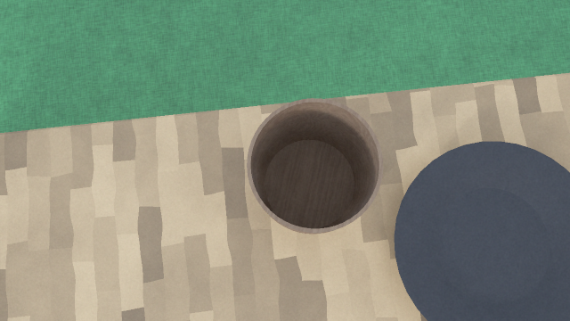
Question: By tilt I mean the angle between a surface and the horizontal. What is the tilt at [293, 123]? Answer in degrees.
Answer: 88

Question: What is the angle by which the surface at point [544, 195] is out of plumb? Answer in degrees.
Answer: 64

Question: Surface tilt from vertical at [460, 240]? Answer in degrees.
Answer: 90

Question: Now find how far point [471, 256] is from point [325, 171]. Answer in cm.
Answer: 12.4

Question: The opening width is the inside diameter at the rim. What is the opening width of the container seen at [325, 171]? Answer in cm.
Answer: 7.4

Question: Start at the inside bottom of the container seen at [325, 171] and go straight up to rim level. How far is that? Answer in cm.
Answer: 8.6

